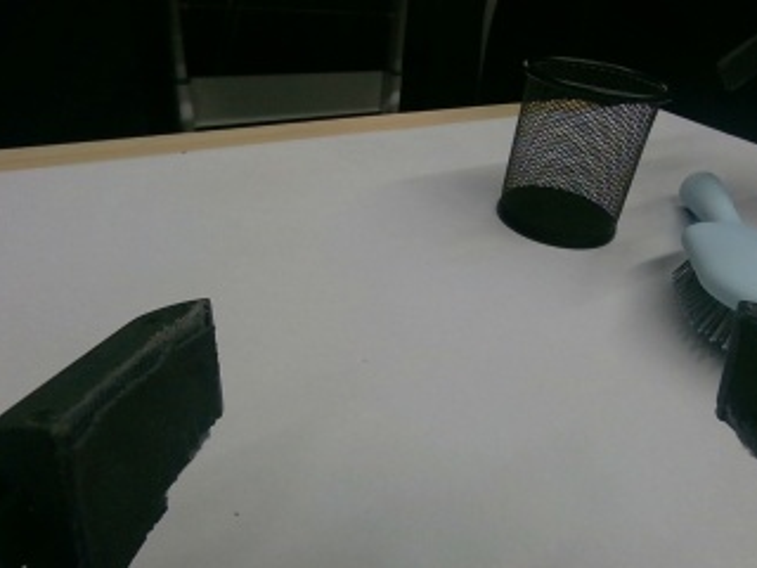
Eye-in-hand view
<question>Along its longest axis, how long is the cup seen at (592, 100)? Answer in mm. Number only.</question>
<answer>123</answer>
<question>Looking at the cup seen at (592, 100), how wide is it? Answer in mm. Number only.</question>
<answer>76</answer>
<question>Which one is more distant from the lens: the handle seen at (706, 199) or the cup seen at (592, 100)?</question>
<answer>handle</answer>
